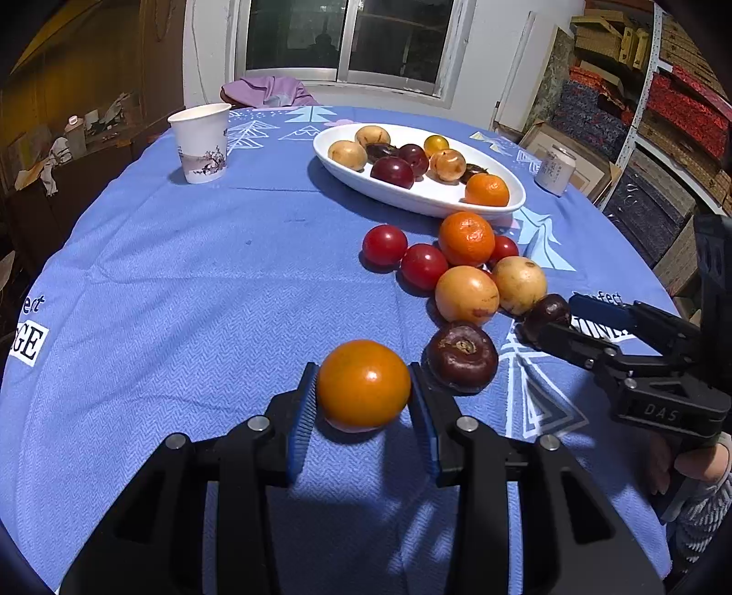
the tabletop at (183,284) camera depth: 16.4cm
farther target (the point at (314,214), the small orange tomato at (364,385)): the point at (314,214)
the point at (305,220) distance from viewpoint: 22.9cm
the point at (446,249) camera distance: 20.2cm
sensor-to-point at (390,79) distance: 114.5cm
closer one (the point at (287,114), the point at (395,293)): the point at (395,293)
depth reading for the point at (490,183): 23.6cm
